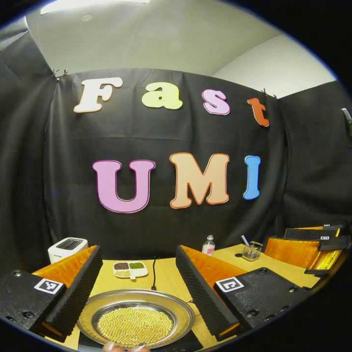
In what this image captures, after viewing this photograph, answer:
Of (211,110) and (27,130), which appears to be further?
(211,110)

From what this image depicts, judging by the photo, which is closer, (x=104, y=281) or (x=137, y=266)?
(x=104, y=281)

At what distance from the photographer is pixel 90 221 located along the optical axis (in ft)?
2.22

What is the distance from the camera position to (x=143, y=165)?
742 millimetres

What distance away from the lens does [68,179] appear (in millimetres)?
662

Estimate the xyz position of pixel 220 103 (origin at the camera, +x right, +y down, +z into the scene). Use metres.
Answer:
(0.301, -0.493, 0.851)

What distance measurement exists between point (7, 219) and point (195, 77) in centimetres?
132.7

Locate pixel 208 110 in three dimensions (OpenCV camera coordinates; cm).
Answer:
(20.4, -42.2, 83.0)

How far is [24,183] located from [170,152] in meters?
0.73

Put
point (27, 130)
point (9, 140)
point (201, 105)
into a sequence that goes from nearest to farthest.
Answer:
point (9, 140)
point (27, 130)
point (201, 105)

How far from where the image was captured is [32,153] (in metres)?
0.52

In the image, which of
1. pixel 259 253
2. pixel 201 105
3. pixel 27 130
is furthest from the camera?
pixel 201 105

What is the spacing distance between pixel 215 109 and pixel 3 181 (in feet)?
3.72

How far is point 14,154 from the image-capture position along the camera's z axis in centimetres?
38.3

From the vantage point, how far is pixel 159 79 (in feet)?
2.57

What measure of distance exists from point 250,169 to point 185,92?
63.4 cm

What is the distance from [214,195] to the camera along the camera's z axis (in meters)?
0.81

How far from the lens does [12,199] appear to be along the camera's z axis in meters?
0.36

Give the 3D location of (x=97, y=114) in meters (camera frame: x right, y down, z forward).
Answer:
(-0.403, -0.383, 0.703)

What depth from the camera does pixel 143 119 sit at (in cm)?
75.0

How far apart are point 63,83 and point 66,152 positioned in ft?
1.88

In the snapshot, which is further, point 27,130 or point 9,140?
point 27,130

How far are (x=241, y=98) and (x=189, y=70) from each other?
1156mm
